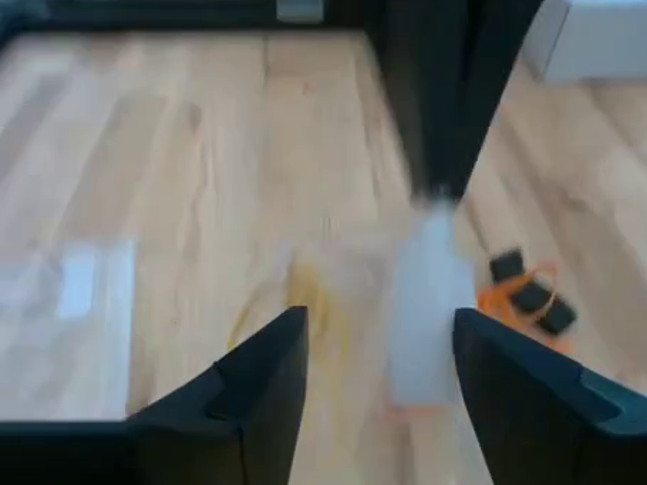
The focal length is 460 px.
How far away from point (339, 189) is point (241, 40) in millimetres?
262

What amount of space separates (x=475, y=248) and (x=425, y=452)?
14.1 cm

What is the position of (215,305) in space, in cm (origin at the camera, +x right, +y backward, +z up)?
(-6.4, -27.9, -3.8)

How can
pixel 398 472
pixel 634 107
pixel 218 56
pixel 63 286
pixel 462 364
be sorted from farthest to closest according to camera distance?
pixel 218 56, pixel 634 107, pixel 63 286, pixel 398 472, pixel 462 364

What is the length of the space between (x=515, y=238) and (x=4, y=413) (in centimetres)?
31.5

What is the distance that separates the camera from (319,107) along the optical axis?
420 millimetres

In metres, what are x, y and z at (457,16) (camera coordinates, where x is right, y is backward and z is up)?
(0.029, -0.100, 0.050)

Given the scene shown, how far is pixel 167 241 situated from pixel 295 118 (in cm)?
16.4

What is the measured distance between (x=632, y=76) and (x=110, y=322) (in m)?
0.511

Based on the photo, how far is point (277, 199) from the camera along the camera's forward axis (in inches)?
13.35

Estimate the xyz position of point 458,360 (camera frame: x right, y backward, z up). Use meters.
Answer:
(0.030, -0.100, -0.026)

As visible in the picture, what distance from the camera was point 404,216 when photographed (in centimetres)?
32.7

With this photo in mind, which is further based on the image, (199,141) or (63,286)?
(199,141)

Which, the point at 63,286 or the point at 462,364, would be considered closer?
the point at 462,364

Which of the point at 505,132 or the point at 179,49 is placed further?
the point at 179,49

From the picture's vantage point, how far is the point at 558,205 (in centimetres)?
33.2

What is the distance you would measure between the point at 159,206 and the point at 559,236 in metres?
0.282

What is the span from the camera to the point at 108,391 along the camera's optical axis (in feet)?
0.797

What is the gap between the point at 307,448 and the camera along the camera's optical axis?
0.726 feet

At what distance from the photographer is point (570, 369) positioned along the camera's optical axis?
0.072 m

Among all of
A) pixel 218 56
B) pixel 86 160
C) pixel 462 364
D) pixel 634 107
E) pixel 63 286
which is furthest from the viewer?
pixel 218 56

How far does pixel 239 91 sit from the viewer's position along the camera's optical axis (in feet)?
1.440

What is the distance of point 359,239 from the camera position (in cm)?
31.2
